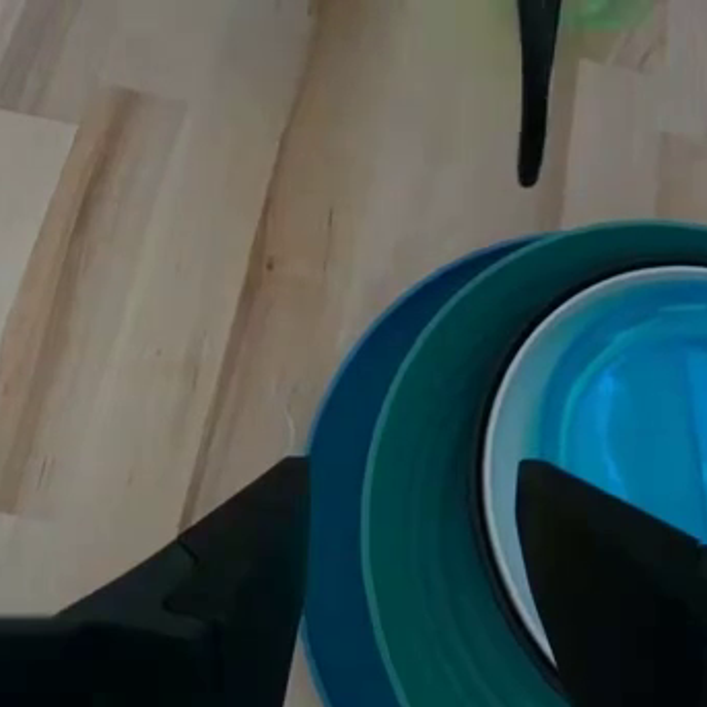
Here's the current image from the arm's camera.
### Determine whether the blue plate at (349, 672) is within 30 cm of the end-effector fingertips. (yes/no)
Yes.

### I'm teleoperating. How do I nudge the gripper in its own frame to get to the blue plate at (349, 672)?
Left by 1.5 cm, down by 12.8 cm, forward by 9.4 cm.

